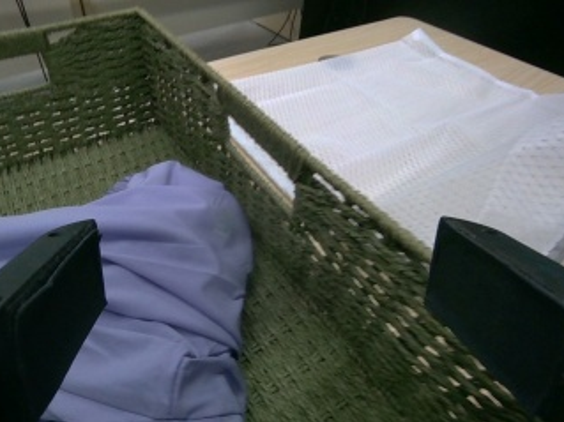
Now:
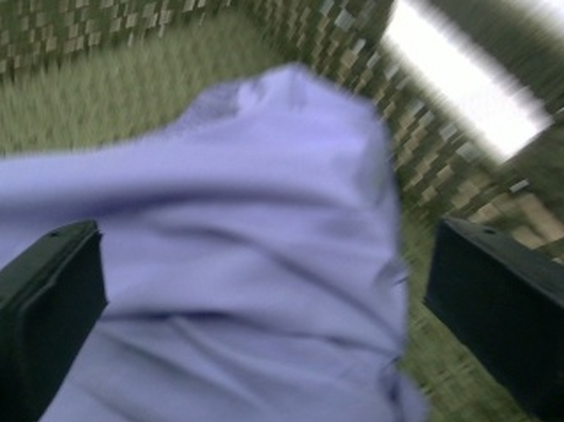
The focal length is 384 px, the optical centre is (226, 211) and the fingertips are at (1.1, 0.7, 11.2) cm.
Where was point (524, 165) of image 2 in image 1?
[298, 213]
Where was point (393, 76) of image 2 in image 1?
[236, 166]
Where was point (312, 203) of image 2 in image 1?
[167, 239]
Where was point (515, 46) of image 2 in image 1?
[269, 143]
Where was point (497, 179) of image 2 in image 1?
[293, 224]
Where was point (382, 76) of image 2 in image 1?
[232, 167]
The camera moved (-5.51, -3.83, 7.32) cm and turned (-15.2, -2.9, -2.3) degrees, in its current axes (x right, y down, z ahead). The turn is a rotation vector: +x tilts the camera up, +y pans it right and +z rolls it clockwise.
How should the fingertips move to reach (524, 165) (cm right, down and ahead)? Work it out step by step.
In image 1: (298, 213)
Lens distortion: small
With the camera's turn undone = (298, 213) rotated by (15.2, 2.9, 2.3) degrees = (323, 112)
Disparity in x = 323 - 524 = -201 px
Pixels from centre = 323 - 226 = 97 px
Depth = (focal length * move right - pixels from centre * move ahead) / disparity = (384 * (-5.51) - 97 * 7.32) / (-201) = (-2115.84 - 710.04) / (-201) = -2825.88 / (-201) = 14.1 cm
Right of the camera ≈ 11.1 cm
Down from the camera ≈ -1.7 cm
Offset = (right, down, depth) - fingertips = (11.1, -1.7, 14.1) - (1.1, 0.7, 11.2) = (10.0, -2.4, 2.9) cm
Between the fingers? no
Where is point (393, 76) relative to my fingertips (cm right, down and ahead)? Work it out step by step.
In image 1: (236, 166)
Lens distortion: small
With the camera's turn undone = (236, 166) rotated by (15.2, 2.9, 2.3) degrees = (261, 57)
Disparity in x = 261 - 393 = -132 px
Pixels from centre = 261 - 226 = 35 px
Depth = (focal length * move right - pixels from centre * move ahead) / disparity = (384 * (-5.51) - 35 * 7.32) / (-132) = (-2115.84 - 256.2) / (-132) = -2372.04 / (-132) = 18.0 cm
Right of the camera = (x - centre x) * depth / focal length = (393 - 226) * 18.0 / 384 = 7.8 cm
Down from the camera = (y - centre y) * depth / focal length = (76 - 211) * 18.0 / 384 = -6.3 cm
Offset = (right, down, depth) - fingertips = (7.8, -6.3, 18.0) - (1.1, 0.7, 11.2) = (6.7, -7.0, 6.8) cm
Between the fingers? no
